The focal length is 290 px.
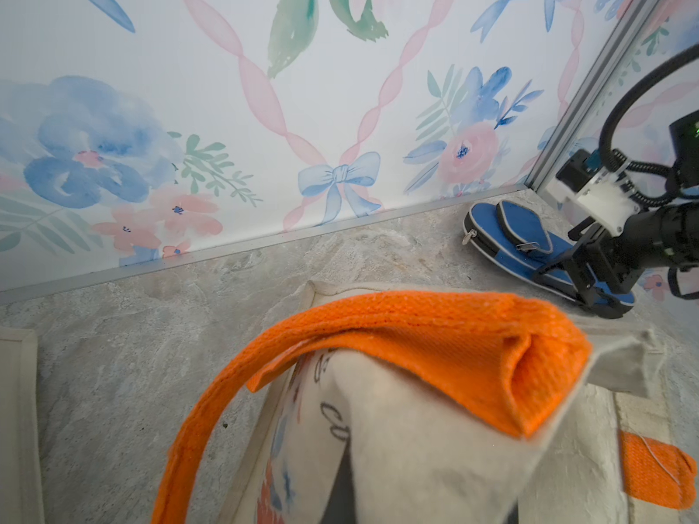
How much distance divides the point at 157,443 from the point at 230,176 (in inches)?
11.72

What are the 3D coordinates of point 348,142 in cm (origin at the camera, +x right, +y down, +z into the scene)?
(0.0, -16.7, 44.2)

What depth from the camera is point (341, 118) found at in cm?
41.4

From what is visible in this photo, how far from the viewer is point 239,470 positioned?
0.931 feet

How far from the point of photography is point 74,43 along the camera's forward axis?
0.919ft

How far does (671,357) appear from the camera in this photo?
0.405 metres

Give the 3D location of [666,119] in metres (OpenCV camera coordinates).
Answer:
(0.538, -0.226, 0.465)

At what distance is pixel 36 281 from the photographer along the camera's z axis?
407 millimetres

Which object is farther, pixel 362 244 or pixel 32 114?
pixel 362 244

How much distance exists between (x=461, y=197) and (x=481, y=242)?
178 mm

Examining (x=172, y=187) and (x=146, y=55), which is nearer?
(x=146, y=55)

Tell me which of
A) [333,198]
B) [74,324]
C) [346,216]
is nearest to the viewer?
[74,324]

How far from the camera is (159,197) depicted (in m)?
0.395

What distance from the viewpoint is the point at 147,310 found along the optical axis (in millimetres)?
383

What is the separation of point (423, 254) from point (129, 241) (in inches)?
16.80

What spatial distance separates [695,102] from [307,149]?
61.3cm

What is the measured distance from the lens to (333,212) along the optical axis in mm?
519
